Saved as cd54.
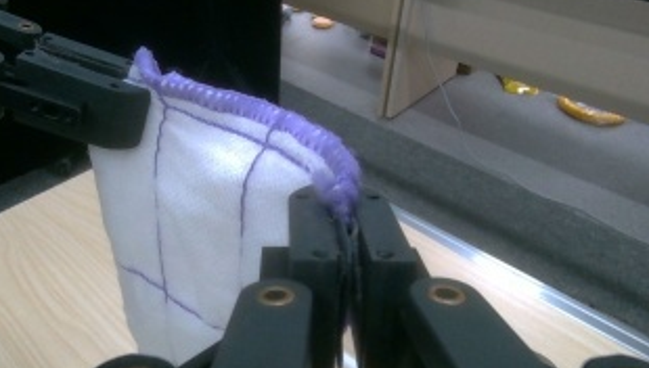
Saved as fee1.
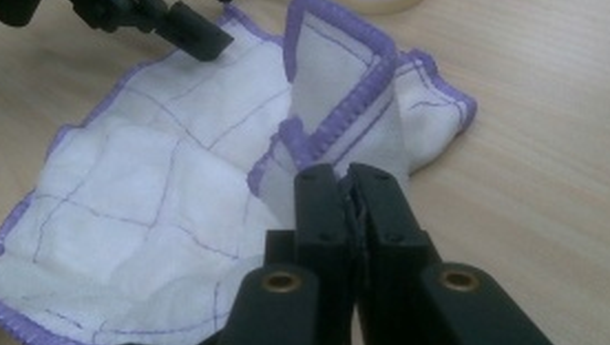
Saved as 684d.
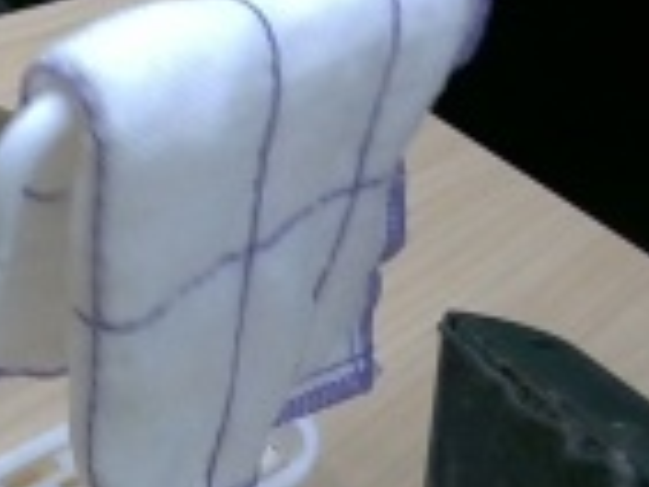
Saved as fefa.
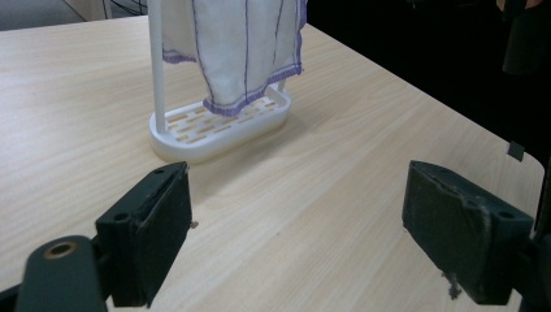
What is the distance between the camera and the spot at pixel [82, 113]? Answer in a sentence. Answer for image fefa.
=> Looking through the camera, the spot at pixel [82, 113] is about 0.28 m away.
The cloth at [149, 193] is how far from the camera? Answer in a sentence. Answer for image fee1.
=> The cloth at [149, 193] sits 0.23 m from the camera.
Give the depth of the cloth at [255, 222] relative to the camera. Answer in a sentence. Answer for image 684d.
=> The camera sees the cloth at [255, 222] at a depth of 0.21 m.
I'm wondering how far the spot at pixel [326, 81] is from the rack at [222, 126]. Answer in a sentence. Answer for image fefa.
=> distance from the rack at [222, 126] to the spot at pixel [326, 81] is roughly 0.22 m
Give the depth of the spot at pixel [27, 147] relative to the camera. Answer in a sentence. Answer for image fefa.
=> From the look of it, the spot at pixel [27, 147] is 0.24 m from the camera.
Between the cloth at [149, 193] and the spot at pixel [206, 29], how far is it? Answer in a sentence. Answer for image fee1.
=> The distance from the spot at pixel [206, 29] to the cloth at [149, 193] is 0.11 m.
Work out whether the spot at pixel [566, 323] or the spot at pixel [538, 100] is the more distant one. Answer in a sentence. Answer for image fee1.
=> Between the spot at pixel [566, 323] and the spot at pixel [538, 100], the object deeper in the scene is the spot at pixel [538, 100].
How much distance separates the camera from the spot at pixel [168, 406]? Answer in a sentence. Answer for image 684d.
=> From where the picture was taken, the spot at pixel [168, 406] is about 0.21 m away.
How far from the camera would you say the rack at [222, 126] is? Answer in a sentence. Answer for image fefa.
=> The rack at [222, 126] appears at a camera distance of 0.30 m.
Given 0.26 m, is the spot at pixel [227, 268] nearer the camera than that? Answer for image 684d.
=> Yes
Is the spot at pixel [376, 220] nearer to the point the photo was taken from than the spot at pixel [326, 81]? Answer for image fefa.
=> Yes
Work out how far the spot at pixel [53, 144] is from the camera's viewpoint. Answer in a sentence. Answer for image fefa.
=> In camera coordinates, the spot at pixel [53, 144] has a depth of 0.25 m.
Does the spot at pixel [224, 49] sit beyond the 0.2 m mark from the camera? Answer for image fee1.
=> Yes
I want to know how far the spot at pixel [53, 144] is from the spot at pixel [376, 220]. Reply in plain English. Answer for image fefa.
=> Straight-line distance, the spot at pixel [53, 144] to the spot at pixel [376, 220]: 0.31 m.
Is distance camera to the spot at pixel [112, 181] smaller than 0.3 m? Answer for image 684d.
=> Yes
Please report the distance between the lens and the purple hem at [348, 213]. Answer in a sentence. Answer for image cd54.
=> The distance between the lens and the purple hem at [348, 213] is 0.10 m.
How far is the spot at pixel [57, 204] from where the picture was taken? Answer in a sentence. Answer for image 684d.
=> Measured from the camera, the spot at pixel [57, 204] is 0.18 m away.
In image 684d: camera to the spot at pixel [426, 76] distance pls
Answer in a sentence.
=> The picture puts the spot at pixel [426, 76] at a depth of 0.24 m.
